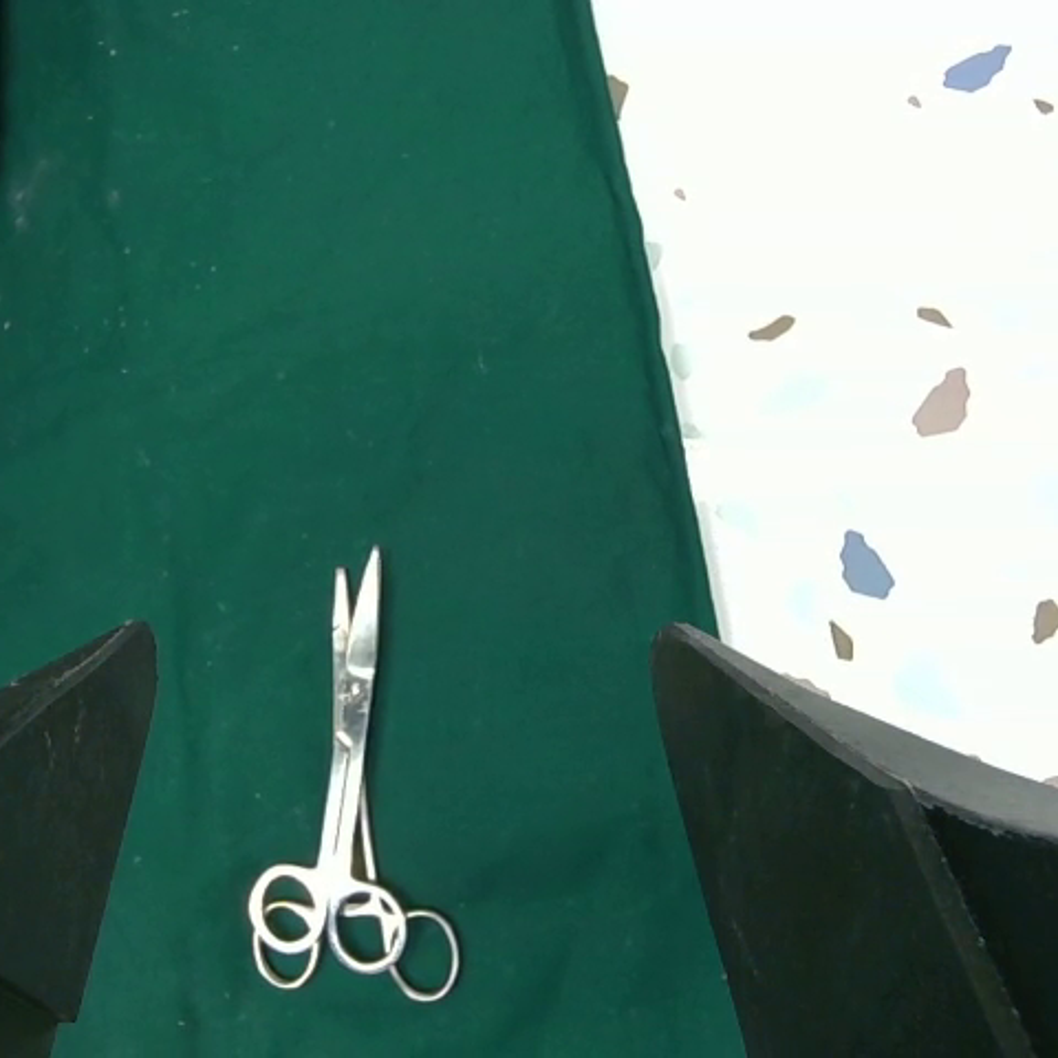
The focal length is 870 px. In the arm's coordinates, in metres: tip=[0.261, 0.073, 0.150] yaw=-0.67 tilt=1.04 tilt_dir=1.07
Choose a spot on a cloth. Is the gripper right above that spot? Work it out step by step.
Cloth: at (283, 296)
Going straight down, the gripper lands at: (526, 652)
Offset right in the picture ≈ -0.083 m
Offset up in the picture ≈ 0.127 m
Picture right, in the arm's axes = (cos(yaw), sin(yaw)) = (cos(-0.67), sin(-0.67)) = (0.784, -0.621)
Picture up, in the arm's axes = (-sin(yaw), cos(yaw)) = (0.621, 0.784)
Move = offset right * picture right + offset up * picture up = -0.083 * (0.784, -0.621) + 0.127 * (0.621, 0.784) = (0.014, 0.151) m
Target = tip + move = (0.261, 0.073) + (0.014, 0.151) = (0.275, 0.224) m
Length of the move = sqrt(0.014^2 + 0.151^2) = 0.152 m
Lined up (within 0.02 m)? 0.152 >= 0.02, so no
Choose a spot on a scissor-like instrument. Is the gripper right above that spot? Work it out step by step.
Scissor-like instrument: at (331, 882)
Going straight down, the gripper lands at: (526, 652)
Offset right in the picture ≈ -0.066 m
Offset up in the picture ≈ -0.075 m
Picture right, in the arm's axes = (cos(yaw), sin(yaw)) = (cos(-0.67), sin(-0.67)) = (0.784, -0.621)
Picture up, in the arm's axes = (-sin(yaw), cos(yaw)) = (0.621, 0.784)
Move = offset right * picture right + offset up * picture up = -0.066 * (0.784, -0.621) + (-0.075) * (0.621, 0.784) = (-0.098, -0.018) m
Target = tip + move = (0.261, 0.073) + (-0.098, -0.018) = (0.163, 0.055) m
Length of the move = sqrt((-0.098)^2 + (-0.018)^2) = 0.100 m
Lined up (within 0.02 m)? 0.100 >= 0.02, so no
